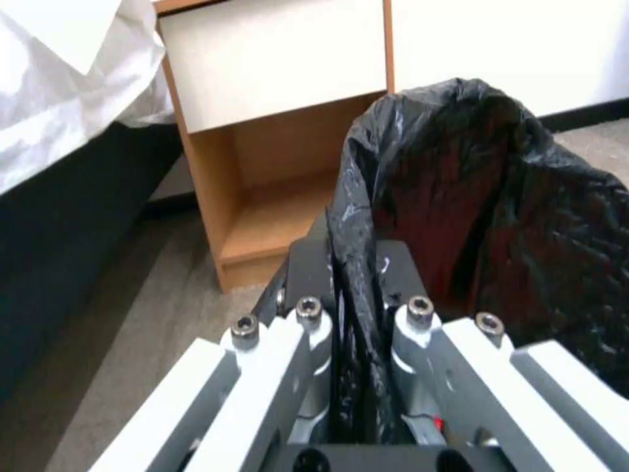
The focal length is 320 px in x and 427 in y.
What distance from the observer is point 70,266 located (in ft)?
1.394

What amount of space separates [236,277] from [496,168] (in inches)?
24.28

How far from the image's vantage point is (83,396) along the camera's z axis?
582mm

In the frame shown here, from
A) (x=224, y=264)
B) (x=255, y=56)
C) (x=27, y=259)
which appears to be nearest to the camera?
(x=27, y=259)

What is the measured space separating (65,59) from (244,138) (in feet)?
2.005

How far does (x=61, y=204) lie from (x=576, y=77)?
1293mm

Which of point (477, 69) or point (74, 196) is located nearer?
point (74, 196)

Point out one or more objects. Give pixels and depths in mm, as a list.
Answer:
- bin [504,216]: 202 mm

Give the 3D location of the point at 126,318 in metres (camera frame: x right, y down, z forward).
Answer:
(-0.429, 0.147, 0.723)

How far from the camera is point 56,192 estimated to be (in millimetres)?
407

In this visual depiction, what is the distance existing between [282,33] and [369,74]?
6.29 inches

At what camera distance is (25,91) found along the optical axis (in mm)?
305

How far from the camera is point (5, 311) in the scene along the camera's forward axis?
331 millimetres

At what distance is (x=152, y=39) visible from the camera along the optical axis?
18.19 inches

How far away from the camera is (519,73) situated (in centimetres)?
94.4

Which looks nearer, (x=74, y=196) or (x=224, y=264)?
(x=74, y=196)

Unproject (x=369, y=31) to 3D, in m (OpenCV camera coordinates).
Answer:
(0.095, -0.254, 0.531)

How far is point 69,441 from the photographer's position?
51.9 cm
